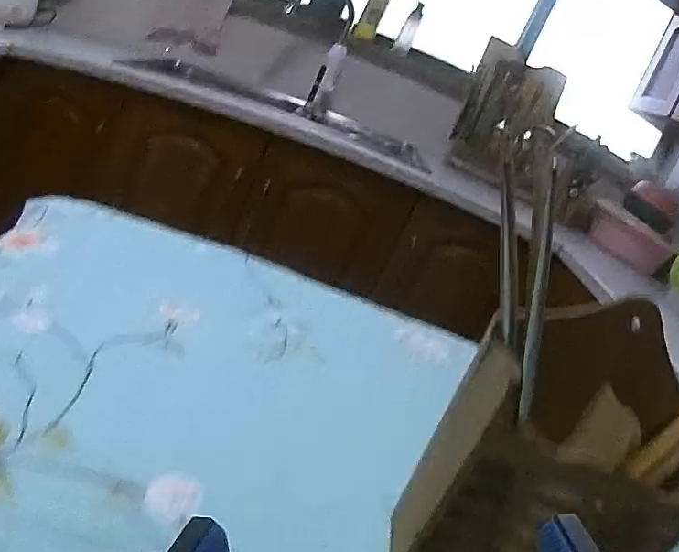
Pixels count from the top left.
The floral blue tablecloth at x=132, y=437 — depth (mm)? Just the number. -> 293
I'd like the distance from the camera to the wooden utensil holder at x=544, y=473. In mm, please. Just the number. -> 233
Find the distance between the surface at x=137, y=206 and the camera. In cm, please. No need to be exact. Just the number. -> 126
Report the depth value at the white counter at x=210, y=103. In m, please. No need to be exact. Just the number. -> 1.17
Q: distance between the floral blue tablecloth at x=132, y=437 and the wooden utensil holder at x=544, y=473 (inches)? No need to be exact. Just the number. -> 9
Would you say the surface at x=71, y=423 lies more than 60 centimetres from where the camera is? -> no
